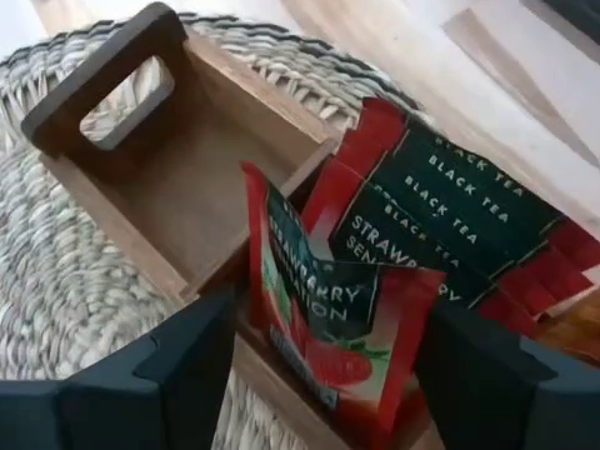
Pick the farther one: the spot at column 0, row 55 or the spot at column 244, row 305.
The spot at column 0, row 55.
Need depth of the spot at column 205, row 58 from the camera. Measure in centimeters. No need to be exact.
Roughly 15 cm.
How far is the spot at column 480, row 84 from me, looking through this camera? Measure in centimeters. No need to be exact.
Roughly 20 cm.
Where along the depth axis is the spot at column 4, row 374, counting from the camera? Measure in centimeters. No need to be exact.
Roughly 17 cm.
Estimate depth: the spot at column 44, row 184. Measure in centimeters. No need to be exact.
Roughly 20 cm.
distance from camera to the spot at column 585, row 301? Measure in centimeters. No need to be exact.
Roughly 9 cm.
